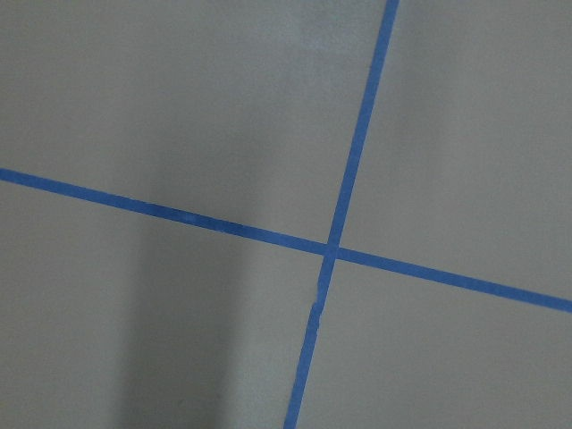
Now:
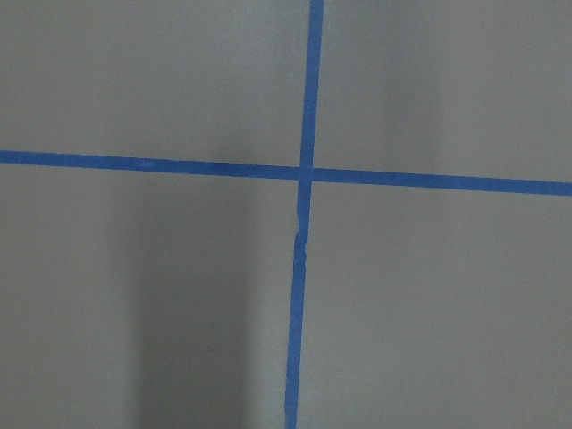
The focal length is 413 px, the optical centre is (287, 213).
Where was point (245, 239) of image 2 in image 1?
[266, 300]
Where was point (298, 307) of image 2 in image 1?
[304, 370]
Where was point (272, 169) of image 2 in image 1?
[302, 242]
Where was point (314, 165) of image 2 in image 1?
[340, 245]
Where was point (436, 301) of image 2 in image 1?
[428, 384]
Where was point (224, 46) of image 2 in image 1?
[278, 124]
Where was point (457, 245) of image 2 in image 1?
[454, 337]
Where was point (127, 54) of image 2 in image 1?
[188, 115]
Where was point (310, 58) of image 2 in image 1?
[353, 149]
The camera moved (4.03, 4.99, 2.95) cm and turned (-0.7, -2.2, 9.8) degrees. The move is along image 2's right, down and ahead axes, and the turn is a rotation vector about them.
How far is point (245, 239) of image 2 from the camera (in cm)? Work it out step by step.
Same point in image 1: (266, 300)
Lens distortion: small
With the camera's turn undone = (266, 300) rotated by (0.7, 2.2, -9.8) degrees = (296, 296)
Parallax in y = 296 − 239 = 57 px
Pixels from centre = 296 − 213 = 83 px
Depth = (focal length × move down − pixels from centre × move ahead) / parallax = (413 × 4.99 − 83 × 2.95) / 57 = (2060.87 − 244.85) / 57 = 1816.02 / 57 = 31.9 cm
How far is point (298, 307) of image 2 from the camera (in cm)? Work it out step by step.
Same point in image 1: (304, 370)
Lens distortion: small
With the camera's turn undone = (304, 370) rotated by (0.7, 2.2, -9.8) degrees = (346, 358)
Parallax in y = 358 − 307 = 51 px
Pixels from centre = 358 − 213 = 145 px
Depth = (focal length × move down − pixels from centre × move ahead) / parallax = (413 × 4.99 − 145 × 2.95) / 51 = (2060.87 − 427.75) / 51 = 1633.12 / 51 = 32.0 cm
